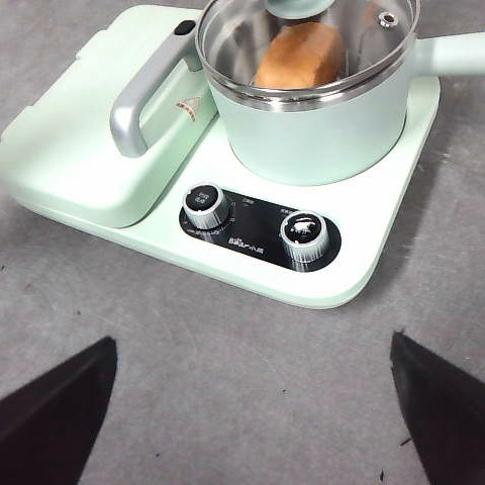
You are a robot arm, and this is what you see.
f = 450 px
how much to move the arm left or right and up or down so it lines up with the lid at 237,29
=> left 11 mm / up 96 mm
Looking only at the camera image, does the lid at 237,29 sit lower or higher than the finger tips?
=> higher
